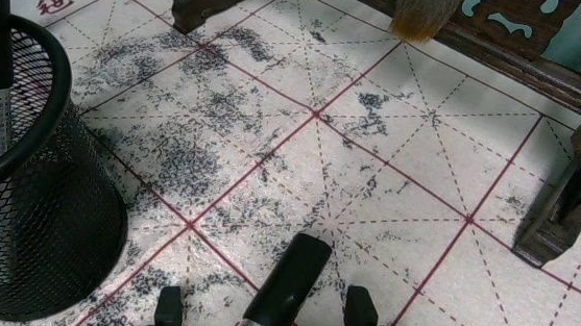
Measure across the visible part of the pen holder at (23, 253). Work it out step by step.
Physical span ≈ 12.2 cm
Edges: (19, 18), (19, 320)
Apparent span = 320 − 18 = 302 px
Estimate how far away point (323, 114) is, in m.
0.247
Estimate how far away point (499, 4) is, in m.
0.183
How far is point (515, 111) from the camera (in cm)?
24.8
